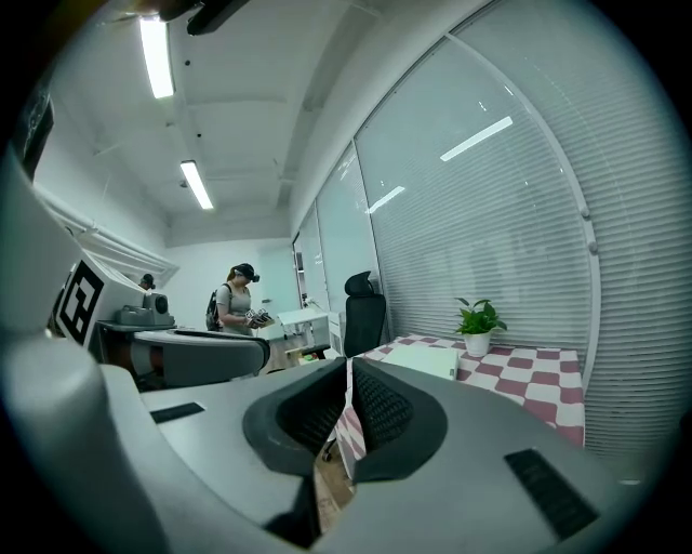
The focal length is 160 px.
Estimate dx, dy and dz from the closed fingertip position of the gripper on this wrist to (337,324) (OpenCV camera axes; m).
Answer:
(-0.087, 0.398, 1.436)

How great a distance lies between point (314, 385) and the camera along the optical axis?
71 millimetres

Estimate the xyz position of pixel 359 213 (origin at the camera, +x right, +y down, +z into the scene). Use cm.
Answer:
(9.8, -52.9, 130.4)

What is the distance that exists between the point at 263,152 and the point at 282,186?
41.85 inches

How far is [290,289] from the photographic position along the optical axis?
3.618m

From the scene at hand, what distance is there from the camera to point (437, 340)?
2.408 ft

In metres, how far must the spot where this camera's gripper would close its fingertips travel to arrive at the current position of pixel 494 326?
0.671

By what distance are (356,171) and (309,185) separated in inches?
51.78

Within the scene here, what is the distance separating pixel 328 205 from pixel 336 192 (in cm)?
25.4

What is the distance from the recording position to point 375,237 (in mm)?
1171

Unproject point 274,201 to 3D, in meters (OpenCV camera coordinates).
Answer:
(-1.821, -1.872, 3.645)

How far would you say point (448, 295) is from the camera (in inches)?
28.95

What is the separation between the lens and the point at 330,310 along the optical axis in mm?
2088

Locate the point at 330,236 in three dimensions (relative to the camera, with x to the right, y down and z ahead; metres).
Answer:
(-0.201, -0.475, 1.859)

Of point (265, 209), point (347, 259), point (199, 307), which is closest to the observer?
point (347, 259)

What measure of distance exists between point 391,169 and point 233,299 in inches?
65.77

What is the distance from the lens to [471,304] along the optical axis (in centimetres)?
62.9

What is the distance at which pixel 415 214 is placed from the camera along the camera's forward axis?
0.849 m

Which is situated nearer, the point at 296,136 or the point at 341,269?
the point at 341,269

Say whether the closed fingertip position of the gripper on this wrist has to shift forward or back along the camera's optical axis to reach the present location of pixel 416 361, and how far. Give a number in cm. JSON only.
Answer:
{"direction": "forward", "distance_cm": 35.2}

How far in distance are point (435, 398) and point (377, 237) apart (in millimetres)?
1164

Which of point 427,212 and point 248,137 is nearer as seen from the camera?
point 427,212

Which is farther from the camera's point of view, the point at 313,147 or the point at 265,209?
the point at 265,209

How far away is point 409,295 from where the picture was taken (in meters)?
0.960

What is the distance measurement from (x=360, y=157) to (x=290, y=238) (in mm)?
3020

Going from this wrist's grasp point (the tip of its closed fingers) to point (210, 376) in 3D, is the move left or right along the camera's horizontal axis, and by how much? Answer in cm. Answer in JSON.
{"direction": "left", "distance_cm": 7.8}

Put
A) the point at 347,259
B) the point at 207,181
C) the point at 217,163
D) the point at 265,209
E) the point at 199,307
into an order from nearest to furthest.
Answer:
the point at 347,259 < the point at 217,163 < the point at 207,181 < the point at 199,307 < the point at 265,209
